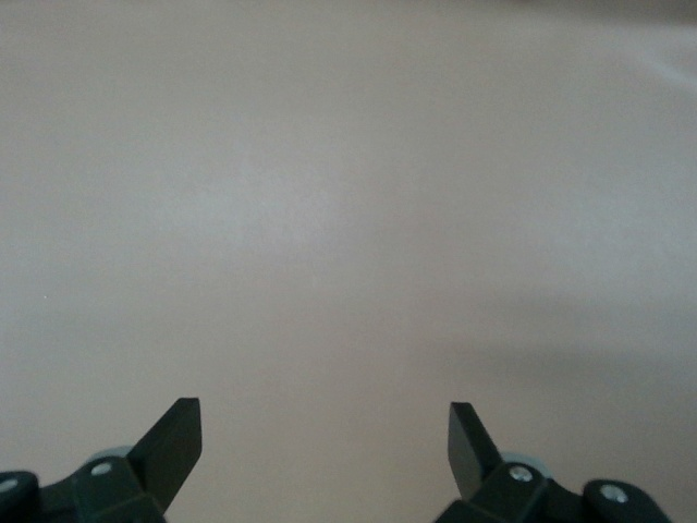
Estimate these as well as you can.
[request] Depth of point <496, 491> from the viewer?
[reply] Around 100 millimetres.
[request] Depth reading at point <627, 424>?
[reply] Estimated at 582 millimetres.
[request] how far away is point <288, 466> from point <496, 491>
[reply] About 601 millimetres apart.
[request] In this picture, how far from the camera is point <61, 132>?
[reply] The depth is 651 millimetres.
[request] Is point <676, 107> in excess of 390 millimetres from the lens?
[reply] Yep
